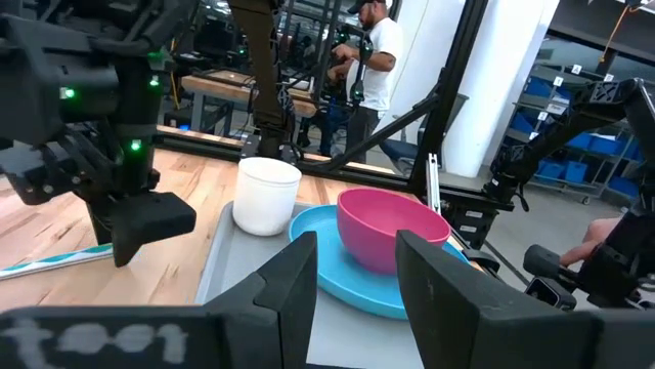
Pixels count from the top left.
How far from the camera would you say the surface at column 247, row 310 is? Tell me briefly.
Answer:
58 mm or so.
When you look at this picture and think about how far things are from the camera, which would you say is nearer, the surface at column 447, row 73 or the surface at column 54, row 340? Tell me briefly.
Answer:
The surface at column 54, row 340.
Who is nearer to the camera, the surface at column 422, row 22 or the surface at column 446, row 79? Reply in plain English.
Answer:
The surface at column 446, row 79, by the look of it.
Checking: how far is the surface at column 498, row 100 from my camera right now? Tell me briefly.
Answer:
Roughly 3636 mm.
In this picture, how far from the camera is the surface at column 452, row 172? Answer in a sentence.
Answer:
It's about 3901 mm away.
